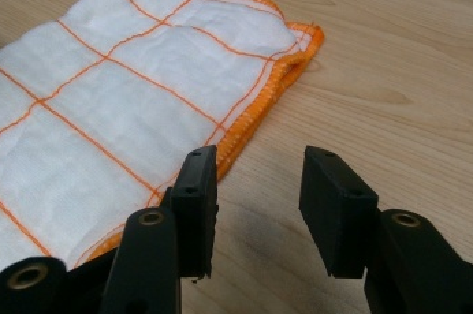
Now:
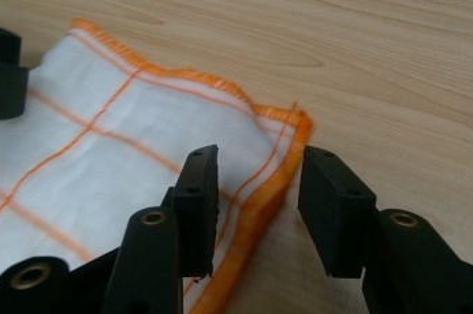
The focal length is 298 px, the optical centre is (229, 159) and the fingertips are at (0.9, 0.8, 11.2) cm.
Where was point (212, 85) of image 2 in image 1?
[256, 0]
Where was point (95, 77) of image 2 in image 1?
out of view
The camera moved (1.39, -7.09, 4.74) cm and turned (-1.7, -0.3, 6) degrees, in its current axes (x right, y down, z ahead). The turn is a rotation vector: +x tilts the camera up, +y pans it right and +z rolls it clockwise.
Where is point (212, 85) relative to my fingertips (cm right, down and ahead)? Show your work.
In image 1: (256, 0)
Lens distortion: small
With the camera's turn undone = (256, 0) rotated by (1.7, 0.3, -6) degrees = (241, -14)
Shift in y = -14 − 85 = -99 px
Pixels from centre = -14 − 159 = -173 px
Depth = (focal length × move down − pixels from centre × move ahead) / shift = (298 × (-7.09) − (-173) × 4.74) / (-99) = (-2112.82 − (-820.02)) / (-99) = -1292.8 / (-99) = 13.1 cm
Right of the camera = (x − centre x) × depth / focal length = (212 − 229) × 13.1 / 298 = -0.7 cm
Down from the camera = (y − centre y) × depth / focal length = (85 − 159) × 13.1 / 298 = -3.3 cm
From the fingertips = (right, down, depth) − fingertips = (-0.7, -3.3, 13.1) − (0.9, 0.8, 11.2) = (-1.6, -4.1, 1.9) cm
Between the fingers? no
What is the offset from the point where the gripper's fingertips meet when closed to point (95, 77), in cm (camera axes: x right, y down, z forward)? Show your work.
In image 1: out of view, so can't triangulate
Depth ≈ 14.2 cm
Right of the camera = (x − centre x) × depth / focal length = (95 − 229) × 14.2 / 298 = -6.4 cm
Down from the camera = (y − centre y) × depth / focal length = (77 − 159) × 14.2 / 298 = -3.9 cm
From the fingertips = (right, down, depth) − fingertips = (-6.4, -3.9, 14.2) − (0.9, 0.8, 11.2) = (-7.3, -4.7, 3.0) cm
Between the fingers? no
